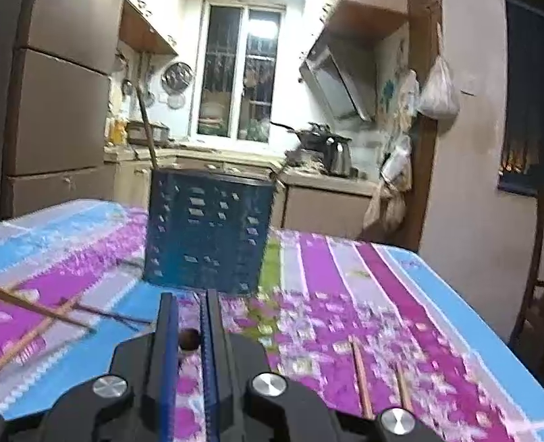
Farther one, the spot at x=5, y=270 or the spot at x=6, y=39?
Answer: spot at x=6, y=39
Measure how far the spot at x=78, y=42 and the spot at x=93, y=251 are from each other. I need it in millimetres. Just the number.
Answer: 894
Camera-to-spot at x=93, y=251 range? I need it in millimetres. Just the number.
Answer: 566
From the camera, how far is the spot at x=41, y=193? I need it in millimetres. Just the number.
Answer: 1070
